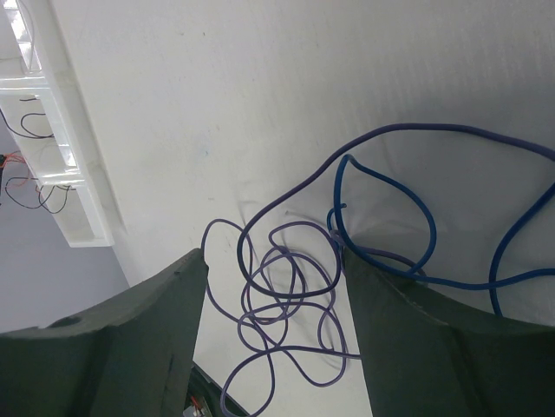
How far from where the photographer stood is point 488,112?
0.087 m

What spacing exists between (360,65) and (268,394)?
0.979ft

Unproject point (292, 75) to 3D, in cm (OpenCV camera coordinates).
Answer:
(0.6, -5.6, 13.6)

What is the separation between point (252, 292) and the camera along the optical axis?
24.1 centimetres

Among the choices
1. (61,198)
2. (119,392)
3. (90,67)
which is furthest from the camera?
(61,198)

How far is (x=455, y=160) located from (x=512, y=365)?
65 mm

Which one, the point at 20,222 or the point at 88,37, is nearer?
the point at 88,37

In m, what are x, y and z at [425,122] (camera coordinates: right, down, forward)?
(0.044, -0.027, 0.101)

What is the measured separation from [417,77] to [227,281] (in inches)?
8.78

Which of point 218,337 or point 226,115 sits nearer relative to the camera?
point 226,115

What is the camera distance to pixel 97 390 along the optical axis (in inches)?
2.42

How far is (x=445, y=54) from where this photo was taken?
0.295ft

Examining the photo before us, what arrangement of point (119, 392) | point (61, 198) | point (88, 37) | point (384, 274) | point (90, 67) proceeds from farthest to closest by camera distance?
point (61, 198) > point (90, 67) > point (88, 37) > point (384, 274) > point (119, 392)

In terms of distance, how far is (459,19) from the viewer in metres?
0.084

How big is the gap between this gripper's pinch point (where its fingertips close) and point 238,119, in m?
0.075

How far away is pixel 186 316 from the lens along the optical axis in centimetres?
11.6

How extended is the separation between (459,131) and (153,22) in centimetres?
19.9

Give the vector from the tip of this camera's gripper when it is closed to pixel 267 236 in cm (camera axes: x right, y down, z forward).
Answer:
(-0.5, -0.4, 5.2)

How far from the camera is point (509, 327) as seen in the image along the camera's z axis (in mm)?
60

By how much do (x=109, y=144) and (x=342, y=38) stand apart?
0.378 m

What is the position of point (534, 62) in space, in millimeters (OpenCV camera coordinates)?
(58, -34, 76)

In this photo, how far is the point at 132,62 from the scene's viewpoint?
260 mm

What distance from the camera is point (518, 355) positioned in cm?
4.7

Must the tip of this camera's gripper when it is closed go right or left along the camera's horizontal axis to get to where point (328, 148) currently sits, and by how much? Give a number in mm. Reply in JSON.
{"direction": "right", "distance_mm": 21}

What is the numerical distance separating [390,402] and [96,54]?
367 millimetres

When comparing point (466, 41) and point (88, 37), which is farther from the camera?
point (88, 37)

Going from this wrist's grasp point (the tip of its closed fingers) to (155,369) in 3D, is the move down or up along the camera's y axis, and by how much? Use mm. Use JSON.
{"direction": "down", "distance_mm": 23}
